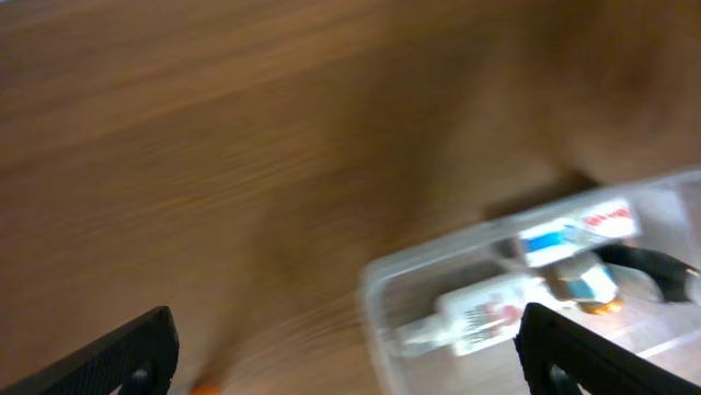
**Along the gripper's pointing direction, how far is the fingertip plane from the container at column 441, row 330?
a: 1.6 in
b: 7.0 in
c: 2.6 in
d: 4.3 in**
b

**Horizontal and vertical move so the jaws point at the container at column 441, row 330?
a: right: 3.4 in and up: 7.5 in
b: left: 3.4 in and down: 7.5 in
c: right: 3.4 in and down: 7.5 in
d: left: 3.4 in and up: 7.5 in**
c

